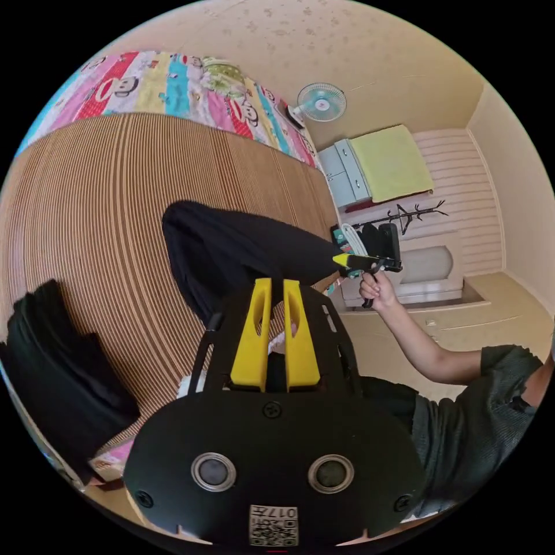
**Question:** In this picture, how far from the camera is pixel <153, 303>? Reply in plain English.
**Answer:** About 25.4cm.

**Question:** How far away from the viewer does pixel <314, 352> sit? Reply in plain English.
**Answer:** Looks like 7.2cm.

**Question:** From where this photo was taken, how far away is pixel <324, 362>? Reply in plain English.
**Answer:** 6.7cm, roughly.

**Question:** Estimate the camera's range to pixel <243, 426>. Reply in plain English.
**Answer:** Estimated at 4.0cm.

**Question:** I need to know which is nearer the camera, pixel <288, 160> or pixel <309, 340>. Reply in plain English.
**Answer:** pixel <309, 340>

**Question:** Tell me the distance from the viewpoint to pixel <372, 210>. Reply in plain English.
**Answer:** Looks like 181.9cm.

**Question:** How far from pixel <309, 340> is pixel <314, 352>? Reply in plain English.
**Answer:** Around 0.7cm, point to point.

